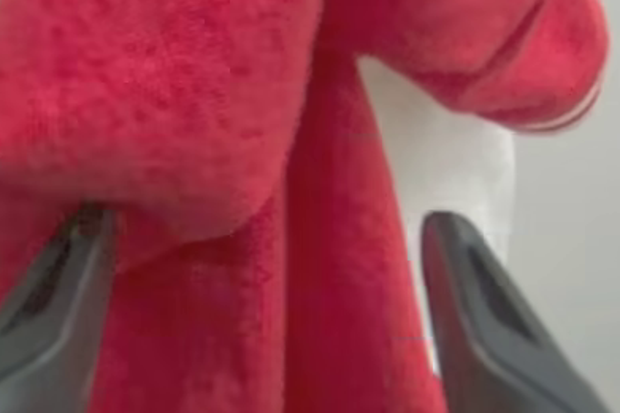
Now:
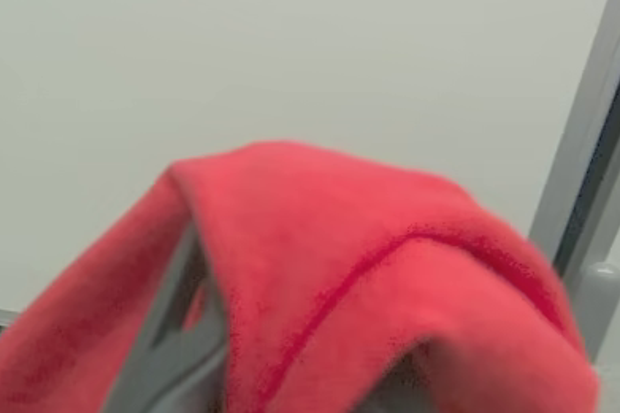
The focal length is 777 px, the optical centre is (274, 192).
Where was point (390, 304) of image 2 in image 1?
moved
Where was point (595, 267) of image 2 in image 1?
out of view
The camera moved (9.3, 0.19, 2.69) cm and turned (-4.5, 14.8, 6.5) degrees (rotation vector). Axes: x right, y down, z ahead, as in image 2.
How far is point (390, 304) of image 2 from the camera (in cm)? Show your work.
Match in image 1: it moved, so can't triangulate
Depth ≈ 7.5 cm
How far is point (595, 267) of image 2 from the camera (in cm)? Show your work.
Match in image 1: out of view, so can't triangulate
Depth ≈ 67.7 cm
